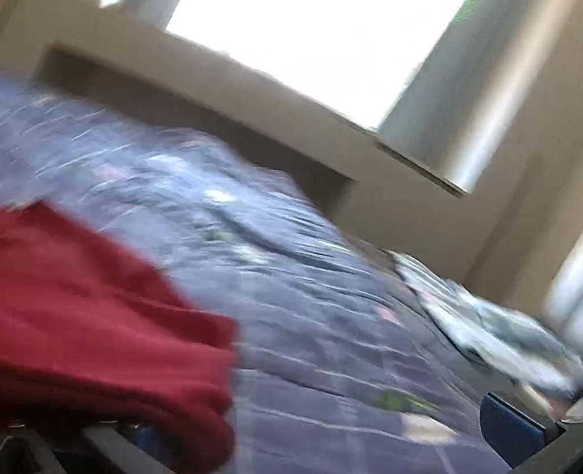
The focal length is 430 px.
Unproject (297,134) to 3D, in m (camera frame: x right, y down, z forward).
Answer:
(0.016, -0.394, 1.623)

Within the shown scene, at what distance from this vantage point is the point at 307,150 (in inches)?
64.79

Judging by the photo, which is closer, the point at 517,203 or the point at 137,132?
the point at 137,132

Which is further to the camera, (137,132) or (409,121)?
(409,121)

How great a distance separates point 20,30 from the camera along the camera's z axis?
130.5 centimetres

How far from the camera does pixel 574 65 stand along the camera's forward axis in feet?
5.47

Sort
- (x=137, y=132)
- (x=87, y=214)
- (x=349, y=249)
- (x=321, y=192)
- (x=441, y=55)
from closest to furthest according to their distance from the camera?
1. (x=87, y=214)
2. (x=349, y=249)
3. (x=137, y=132)
4. (x=321, y=192)
5. (x=441, y=55)

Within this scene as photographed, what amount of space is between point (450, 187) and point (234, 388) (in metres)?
1.74

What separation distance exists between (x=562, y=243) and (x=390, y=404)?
6.253ft

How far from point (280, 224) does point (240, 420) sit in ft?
1.60

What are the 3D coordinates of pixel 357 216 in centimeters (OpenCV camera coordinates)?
(27.1, -8.4, 174.7)

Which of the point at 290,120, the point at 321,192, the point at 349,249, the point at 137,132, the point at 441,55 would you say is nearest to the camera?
the point at 349,249

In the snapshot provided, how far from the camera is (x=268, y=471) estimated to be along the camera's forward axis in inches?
6.70

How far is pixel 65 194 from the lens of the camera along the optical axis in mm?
398

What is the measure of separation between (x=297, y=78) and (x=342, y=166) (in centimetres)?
64.2

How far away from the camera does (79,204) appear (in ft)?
1.26

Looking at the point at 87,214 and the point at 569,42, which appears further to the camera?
the point at 569,42

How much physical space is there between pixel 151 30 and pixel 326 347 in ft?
4.97

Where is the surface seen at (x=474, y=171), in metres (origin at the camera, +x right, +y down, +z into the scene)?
(0.808, -0.310, 1.779)

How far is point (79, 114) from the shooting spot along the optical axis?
85.4cm

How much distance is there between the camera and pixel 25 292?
0.589ft

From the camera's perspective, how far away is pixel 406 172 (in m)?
1.72

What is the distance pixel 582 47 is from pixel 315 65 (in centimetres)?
137.4
